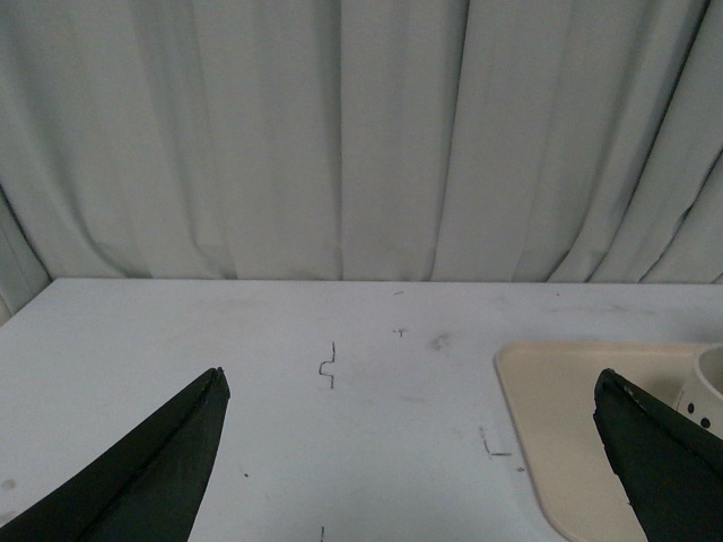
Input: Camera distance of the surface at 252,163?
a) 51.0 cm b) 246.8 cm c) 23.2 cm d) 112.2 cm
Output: a
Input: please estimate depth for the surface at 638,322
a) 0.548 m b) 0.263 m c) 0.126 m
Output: a
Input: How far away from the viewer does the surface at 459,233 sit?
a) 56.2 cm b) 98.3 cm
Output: a
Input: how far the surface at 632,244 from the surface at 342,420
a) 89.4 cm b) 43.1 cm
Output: b
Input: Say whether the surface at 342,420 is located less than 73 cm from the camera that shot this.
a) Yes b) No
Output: a
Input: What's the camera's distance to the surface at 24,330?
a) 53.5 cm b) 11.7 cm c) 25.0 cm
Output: a
